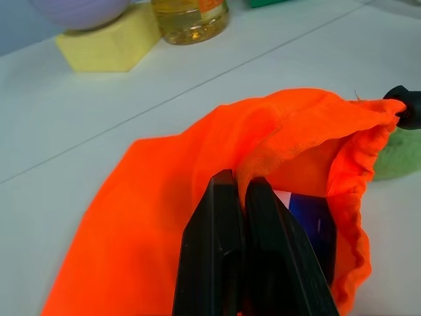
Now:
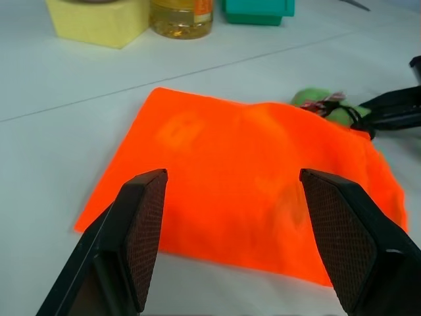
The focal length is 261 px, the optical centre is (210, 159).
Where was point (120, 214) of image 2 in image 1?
on the gripper
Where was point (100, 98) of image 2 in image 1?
[97, 137]
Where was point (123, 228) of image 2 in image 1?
on the gripper
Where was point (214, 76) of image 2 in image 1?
[223, 84]
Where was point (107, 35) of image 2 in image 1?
[113, 59]
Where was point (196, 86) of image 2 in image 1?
[199, 103]
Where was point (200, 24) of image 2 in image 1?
[213, 19]
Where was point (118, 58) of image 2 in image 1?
[124, 83]
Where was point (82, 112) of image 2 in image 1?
[76, 157]
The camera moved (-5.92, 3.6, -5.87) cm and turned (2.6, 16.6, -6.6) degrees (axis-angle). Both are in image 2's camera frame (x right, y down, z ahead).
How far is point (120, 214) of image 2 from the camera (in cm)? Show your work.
Match in image 1: it moves with the camera, so can't triangulate
Depth ~ 6.9 cm
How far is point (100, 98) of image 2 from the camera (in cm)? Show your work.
Match in image 1: (97, 137)
Lens distortion: small
Corrected for the turn = (97, 137) rotated by (-2.6, -16.6, 6.6) degrees = (-5, 126)
Parallax in x = -5 - 100 = -105 px
Pixels from centre = -5 - 210 = -215 px
Depth = (focal length * move right - pixels from centre * move ahead) / parallax = (261 * (-5.92) - (-215) * (-5.87)) / (-105) = (-1545.12 - 1262.05) / (-105) = -2807.17 / (-105) = 26.7 cm
